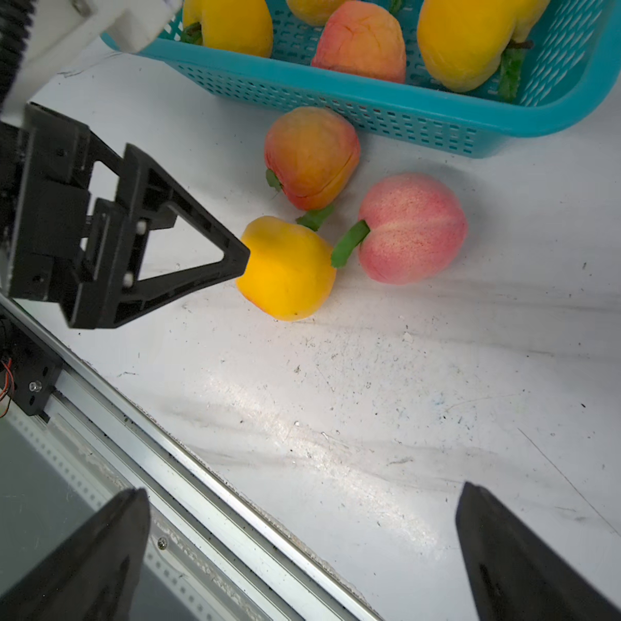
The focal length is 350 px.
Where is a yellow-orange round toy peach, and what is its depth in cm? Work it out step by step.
Position in the image: (311, 141)
Edges: (273, 123), (345, 184)
Size in pixels = √((345 − 273)² + (184 − 123)²) = 94 px
Actual size ≈ 7.0 cm
Depth = focal length × actual size ÷ size in pixels = 350 × 7.0 ÷ 94 = 26.1 cm
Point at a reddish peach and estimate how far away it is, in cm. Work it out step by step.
Position in the image: (360, 46)
Edges: (322, 31), (404, 46)
Size in pixels = √((404 − 322)² + (46 − 31)²) = 83 px
Actual size ≈ 6.0 cm
Depth = focal length × actual size ÷ size in pixels = 350 × 6.0 ÷ 83 = 25.3 cm
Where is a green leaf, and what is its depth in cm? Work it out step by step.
Position in the image: (356, 234)
Edges: (332, 266), (365, 221)
Size in pixels = √((365 − 332)² + (266 − 221)²) = 56 px
Actual size ≈ 3.9 cm
Depth = focal length × actual size ÷ size in pixels = 350 × 3.9 ÷ 56 = 24.4 cm
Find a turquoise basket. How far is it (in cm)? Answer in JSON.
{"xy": [577, 83], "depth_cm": 16.9}
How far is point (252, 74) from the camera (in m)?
0.228
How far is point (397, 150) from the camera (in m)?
0.298
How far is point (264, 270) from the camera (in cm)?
25.1
